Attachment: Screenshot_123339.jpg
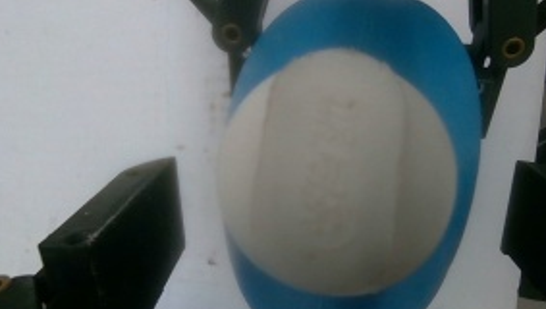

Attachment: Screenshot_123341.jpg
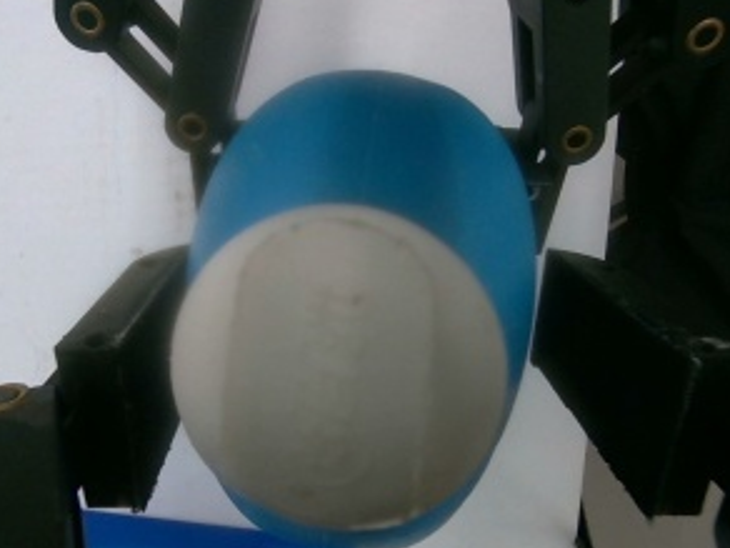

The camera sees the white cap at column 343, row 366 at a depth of 6.3cm.
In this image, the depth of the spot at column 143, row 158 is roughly 32.7cm.
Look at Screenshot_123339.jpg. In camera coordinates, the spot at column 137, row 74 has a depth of 36.8cm.
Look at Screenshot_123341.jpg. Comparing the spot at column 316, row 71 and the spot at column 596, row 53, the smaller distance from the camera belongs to the spot at column 596, row 53.
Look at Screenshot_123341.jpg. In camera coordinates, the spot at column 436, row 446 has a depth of 7.6cm.
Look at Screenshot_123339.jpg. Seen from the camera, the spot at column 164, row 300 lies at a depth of 38.2cm.
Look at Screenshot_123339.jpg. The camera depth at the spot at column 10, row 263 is 41.0cm.
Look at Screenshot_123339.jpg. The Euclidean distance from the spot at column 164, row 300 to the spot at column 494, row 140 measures 31.3cm.
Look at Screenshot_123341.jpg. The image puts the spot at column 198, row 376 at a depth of 6.5cm.
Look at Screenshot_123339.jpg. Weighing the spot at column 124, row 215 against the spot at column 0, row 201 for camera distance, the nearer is the spot at column 124, row 215.
